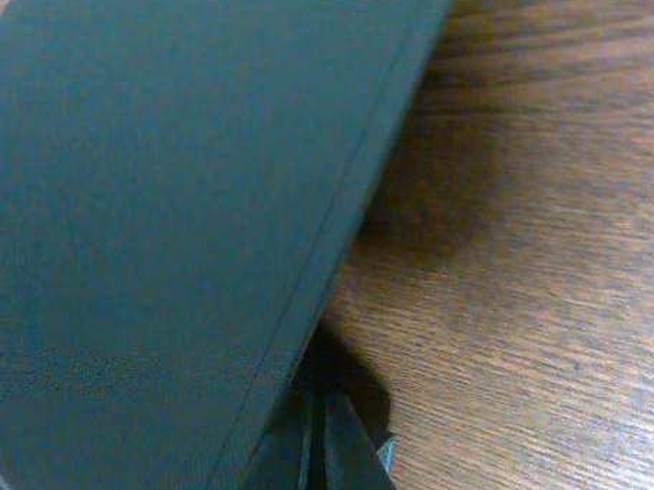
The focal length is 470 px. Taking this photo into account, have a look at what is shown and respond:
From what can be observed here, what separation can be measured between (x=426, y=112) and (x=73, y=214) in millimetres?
103

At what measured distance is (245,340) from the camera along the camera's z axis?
104 mm

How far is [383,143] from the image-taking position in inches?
4.30

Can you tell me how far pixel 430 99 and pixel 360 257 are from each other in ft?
0.164

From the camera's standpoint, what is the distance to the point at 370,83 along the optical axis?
0.366 ft

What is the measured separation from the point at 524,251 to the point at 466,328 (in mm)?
27

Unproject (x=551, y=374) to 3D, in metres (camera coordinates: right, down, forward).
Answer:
(0.057, 0.033, 0.118)

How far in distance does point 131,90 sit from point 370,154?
7.9 cm

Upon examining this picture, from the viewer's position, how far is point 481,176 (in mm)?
122

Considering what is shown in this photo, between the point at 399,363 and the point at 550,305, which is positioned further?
the point at 399,363

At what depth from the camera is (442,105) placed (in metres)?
0.125

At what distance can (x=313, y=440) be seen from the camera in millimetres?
80

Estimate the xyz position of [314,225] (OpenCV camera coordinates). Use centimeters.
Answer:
(-0.3, -0.4, 10.7)

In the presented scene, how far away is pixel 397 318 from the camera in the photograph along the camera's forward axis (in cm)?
14.1

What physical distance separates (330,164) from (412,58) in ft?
0.107

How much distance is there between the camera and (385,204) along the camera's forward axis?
0.138 meters

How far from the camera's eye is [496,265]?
4.82 inches

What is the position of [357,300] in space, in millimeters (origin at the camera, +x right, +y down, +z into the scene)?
(10, 17, 148)

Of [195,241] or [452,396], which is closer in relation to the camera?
[195,241]

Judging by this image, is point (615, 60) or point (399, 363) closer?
point (615, 60)

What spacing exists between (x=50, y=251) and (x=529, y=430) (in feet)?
0.461
